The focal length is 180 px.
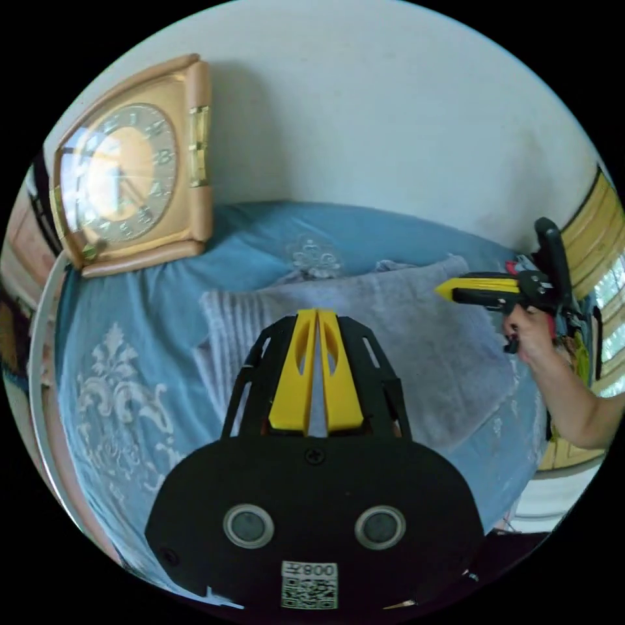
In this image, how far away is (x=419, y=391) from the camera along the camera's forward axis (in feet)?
0.931

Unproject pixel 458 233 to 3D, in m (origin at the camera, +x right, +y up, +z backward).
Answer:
(0.673, 0.401, -0.651)

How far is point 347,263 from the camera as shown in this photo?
1.330 ft

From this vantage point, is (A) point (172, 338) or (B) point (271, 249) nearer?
(A) point (172, 338)

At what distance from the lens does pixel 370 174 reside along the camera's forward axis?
0.395 meters

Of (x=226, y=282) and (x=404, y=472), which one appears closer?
(x=404, y=472)

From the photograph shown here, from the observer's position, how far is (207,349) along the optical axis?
0.789 ft

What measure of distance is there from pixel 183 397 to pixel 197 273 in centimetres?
24.0

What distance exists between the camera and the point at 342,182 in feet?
1.366

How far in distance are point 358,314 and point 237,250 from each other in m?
0.292

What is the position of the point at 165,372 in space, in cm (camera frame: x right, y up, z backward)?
(-25.4, -9.2, -23.7)

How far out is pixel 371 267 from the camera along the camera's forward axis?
1.358 feet

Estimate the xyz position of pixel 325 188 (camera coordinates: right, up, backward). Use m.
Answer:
(0.027, 0.357, -0.429)

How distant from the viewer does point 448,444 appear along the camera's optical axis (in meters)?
0.267

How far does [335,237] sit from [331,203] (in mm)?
141

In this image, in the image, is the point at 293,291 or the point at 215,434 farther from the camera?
the point at 293,291

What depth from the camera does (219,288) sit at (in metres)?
0.321

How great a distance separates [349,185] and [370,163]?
8.6 cm

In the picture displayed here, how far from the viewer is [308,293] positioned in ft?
1.110

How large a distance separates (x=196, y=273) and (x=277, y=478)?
394 millimetres

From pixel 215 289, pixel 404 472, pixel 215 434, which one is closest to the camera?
pixel 404 472

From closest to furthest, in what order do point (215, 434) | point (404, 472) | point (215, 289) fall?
point (404, 472), point (215, 434), point (215, 289)

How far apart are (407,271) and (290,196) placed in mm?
377
